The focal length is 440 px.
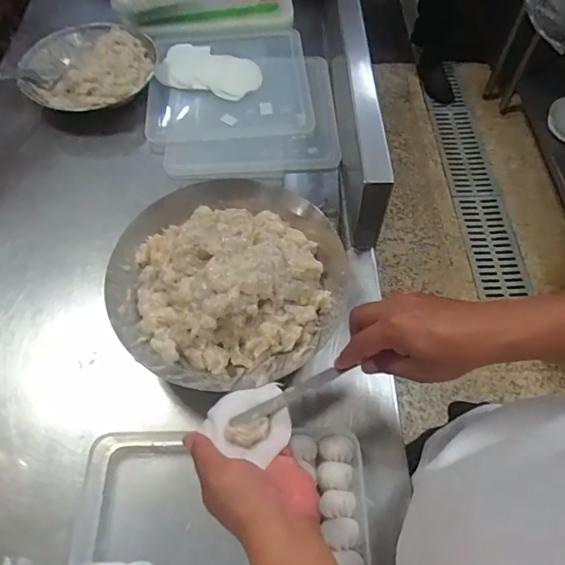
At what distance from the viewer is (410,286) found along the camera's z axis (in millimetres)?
1589

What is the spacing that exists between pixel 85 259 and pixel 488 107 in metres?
1.982

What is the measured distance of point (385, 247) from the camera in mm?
1653

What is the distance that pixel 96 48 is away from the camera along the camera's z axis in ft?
2.620

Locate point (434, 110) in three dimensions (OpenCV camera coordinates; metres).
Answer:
(0.676, -0.765, 1.964)

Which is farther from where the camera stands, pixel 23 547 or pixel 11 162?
pixel 11 162

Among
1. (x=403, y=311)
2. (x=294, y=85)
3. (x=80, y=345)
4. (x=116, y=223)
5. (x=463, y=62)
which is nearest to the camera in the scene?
(x=403, y=311)

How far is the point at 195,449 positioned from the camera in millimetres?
397

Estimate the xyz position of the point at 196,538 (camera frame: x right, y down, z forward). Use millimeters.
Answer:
(-93, 279, 480)

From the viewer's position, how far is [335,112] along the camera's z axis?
79.0 cm

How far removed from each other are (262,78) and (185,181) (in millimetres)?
269

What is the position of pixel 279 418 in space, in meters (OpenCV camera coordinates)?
(-0.003, 0.134, 0.436)

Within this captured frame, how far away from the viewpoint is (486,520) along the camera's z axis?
279 millimetres

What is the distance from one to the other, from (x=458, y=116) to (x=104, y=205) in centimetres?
176.9

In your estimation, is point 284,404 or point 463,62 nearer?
point 284,404

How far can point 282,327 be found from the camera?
0.539 m

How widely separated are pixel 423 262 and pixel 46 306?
132.8 centimetres

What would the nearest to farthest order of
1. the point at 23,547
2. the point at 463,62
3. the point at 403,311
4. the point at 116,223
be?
the point at 403,311 < the point at 23,547 < the point at 116,223 < the point at 463,62

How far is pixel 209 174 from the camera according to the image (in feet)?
2.426

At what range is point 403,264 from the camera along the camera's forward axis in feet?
5.335

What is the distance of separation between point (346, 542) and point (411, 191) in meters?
1.543

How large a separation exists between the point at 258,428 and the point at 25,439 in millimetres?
303

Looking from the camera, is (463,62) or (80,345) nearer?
(80,345)
